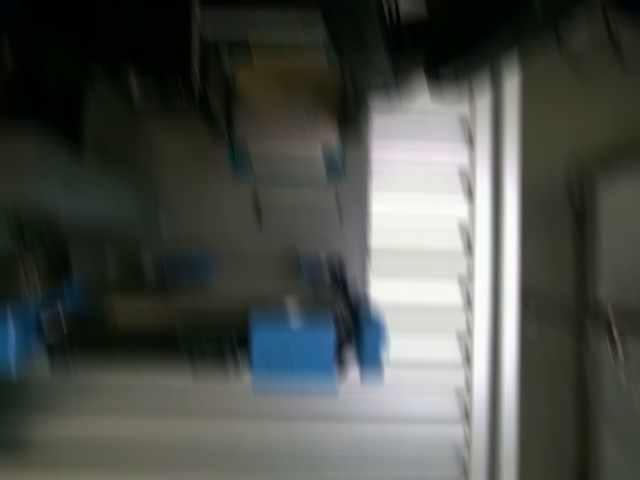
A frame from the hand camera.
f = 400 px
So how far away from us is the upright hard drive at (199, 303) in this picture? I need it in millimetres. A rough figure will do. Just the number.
135

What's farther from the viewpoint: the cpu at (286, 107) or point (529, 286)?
point (529, 286)

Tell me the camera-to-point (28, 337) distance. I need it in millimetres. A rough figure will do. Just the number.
117

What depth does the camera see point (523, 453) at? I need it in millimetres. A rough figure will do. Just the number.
1067

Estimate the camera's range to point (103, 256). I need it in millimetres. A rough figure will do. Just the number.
260

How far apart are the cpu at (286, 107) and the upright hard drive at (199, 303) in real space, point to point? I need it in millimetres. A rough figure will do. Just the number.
75

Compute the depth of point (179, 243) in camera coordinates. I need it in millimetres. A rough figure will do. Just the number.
269

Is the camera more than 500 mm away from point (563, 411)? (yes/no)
Yes.

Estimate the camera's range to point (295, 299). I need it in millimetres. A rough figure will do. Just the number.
147

